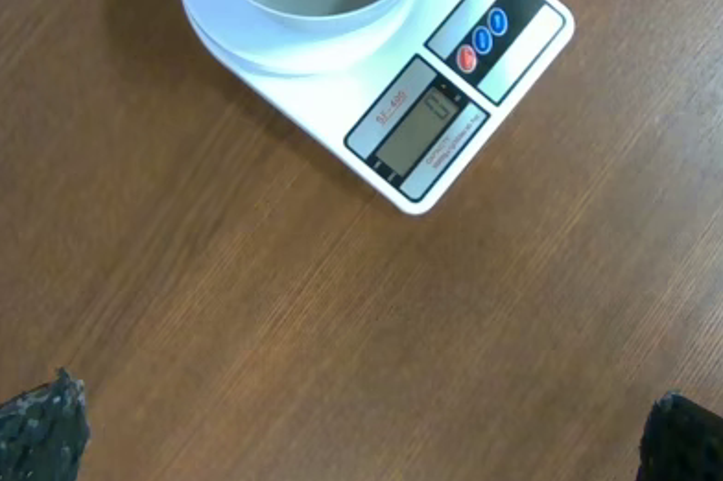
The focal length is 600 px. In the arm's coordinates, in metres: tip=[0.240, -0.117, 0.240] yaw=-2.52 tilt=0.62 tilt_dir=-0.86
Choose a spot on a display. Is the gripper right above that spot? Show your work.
Display: pixel (402, 148)
Where the gripper would land: (400, 339)
Offset right in the image: about 0.002 m
Offset up in the image: about 0.107 m
Image right, in the arm's axes = (cos(yaw), sin(yaw)) = (cos(-2.52), sin(-2.52)) = (-0.813, -0.582)
Image up, in the arm's axes = (-sin(yaw), cos(yaw)) = (0.582, -0.813)
Move = offset right * image right + offset up * image up = 0.002 * (-0.813, -0.582) + 0.107 * (0.582, -0.813) = (0.061, -0.088) m
New position = tip + move = (0.240, -0.117) + (0.061, -0.088) = (0.301, -0.205) m
Distance to move = sqrt(0.061^2 + (-0.088)^2) = 0.107 m
Lined up (within 0.02 m)? 0.107 >= 0.02, so no
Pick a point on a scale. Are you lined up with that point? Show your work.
Scale: pixel (402, 89)
Where the gripper would land: (400, 339)
Offset right in the image: about 0.002 m
Offset up in the image: about 0.141 m
Image right, in the arm's axes = (cos(yaw), sin(yaw)) = (cos(-2.52), sin(-2.52)) = (-0.813, -0.582)
Image up, in the arm's axes = (-sin(yaw), cos(yaw)) = (0.582, -0.813)
Move = offset right * image right + offset up * image up = 0.002 * (-0.813, -0.582) + 0.141 * (0.582, -0.813) = (0.080, -0.116) m
New position = tip + move = (0.240, -0.117) + (0.080, -0.116) = (0.320, -0.233) m
Distance to move = sqrt(0.080^2 + (-0.116)^2) = 0.141 m
Lined up (within 0.02 m)? 0.141 >= 0.02, so no
